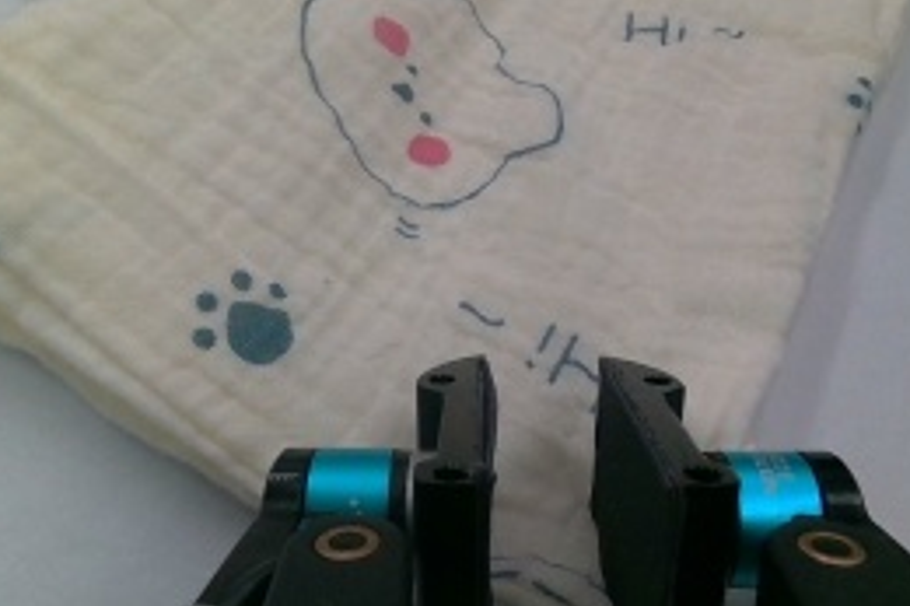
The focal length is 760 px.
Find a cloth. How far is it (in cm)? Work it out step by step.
Position in the image: (264, 187)
Edges: (29, 11), (788, 319)
Span in the image = sqrt((788 - 29)^2 + (319 - 11)^2) = 819 px
True span ≈ 13.2 cm
Depth = focal length * true span / span in the image = 760 * 13.2 / 819 = 12.2 cm
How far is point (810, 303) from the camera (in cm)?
13.8
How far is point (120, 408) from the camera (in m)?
0.111
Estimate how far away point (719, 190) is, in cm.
14.9
